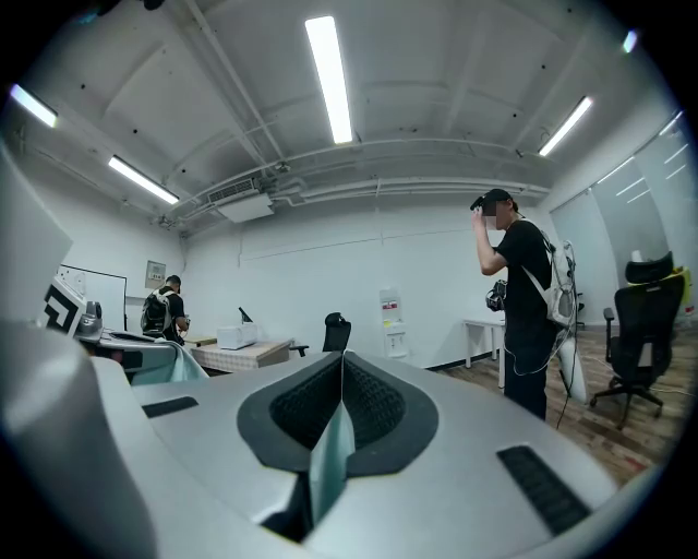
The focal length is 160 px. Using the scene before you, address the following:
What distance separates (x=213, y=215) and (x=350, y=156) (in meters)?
2.958

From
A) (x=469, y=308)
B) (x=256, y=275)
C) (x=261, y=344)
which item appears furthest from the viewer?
(x=256, y=275)

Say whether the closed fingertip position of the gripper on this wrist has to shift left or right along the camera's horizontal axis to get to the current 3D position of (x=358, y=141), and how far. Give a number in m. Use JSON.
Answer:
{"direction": "right", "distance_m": 0.155}

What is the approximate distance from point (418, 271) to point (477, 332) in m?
1.369

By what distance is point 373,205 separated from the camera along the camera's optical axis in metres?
2.648

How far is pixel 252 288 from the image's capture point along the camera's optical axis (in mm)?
2599

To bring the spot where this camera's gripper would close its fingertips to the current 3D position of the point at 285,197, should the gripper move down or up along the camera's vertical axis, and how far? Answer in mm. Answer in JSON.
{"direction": "up", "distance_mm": 1203}

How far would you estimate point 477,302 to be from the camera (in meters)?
2.164

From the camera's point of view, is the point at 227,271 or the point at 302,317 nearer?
the point at 302,317

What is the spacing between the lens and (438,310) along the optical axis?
221.5 centimetres

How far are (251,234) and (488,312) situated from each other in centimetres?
432.5

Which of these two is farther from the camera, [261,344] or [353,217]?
[353,217]

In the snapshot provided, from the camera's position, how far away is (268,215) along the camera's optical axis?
2845 millimetres

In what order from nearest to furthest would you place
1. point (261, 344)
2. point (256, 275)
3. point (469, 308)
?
1. point (261, 344)
2. point (469, 308)
3. point (256, 275)

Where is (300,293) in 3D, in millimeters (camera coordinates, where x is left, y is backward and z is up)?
(703, -2492, -297)

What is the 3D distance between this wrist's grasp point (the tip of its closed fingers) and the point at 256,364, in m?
1.745

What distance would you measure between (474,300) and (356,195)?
2.448 metres

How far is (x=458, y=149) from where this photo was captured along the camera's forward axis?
2231 millimetres

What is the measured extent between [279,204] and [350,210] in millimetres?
1234

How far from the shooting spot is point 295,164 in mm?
2299

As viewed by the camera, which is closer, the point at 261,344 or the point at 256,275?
the point at 261,344

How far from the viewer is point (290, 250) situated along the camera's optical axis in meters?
2.649

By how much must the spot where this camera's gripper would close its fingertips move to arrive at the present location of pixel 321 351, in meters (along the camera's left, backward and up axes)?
(0.358, -2.194, -1.092)

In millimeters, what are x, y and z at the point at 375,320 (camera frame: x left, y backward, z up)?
(-429, -2290, -666)

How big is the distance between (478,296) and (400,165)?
8.335 ft

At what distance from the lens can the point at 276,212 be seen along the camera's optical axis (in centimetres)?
283.8

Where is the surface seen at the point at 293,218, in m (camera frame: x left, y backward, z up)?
(0.917, -2.764, 0.976)
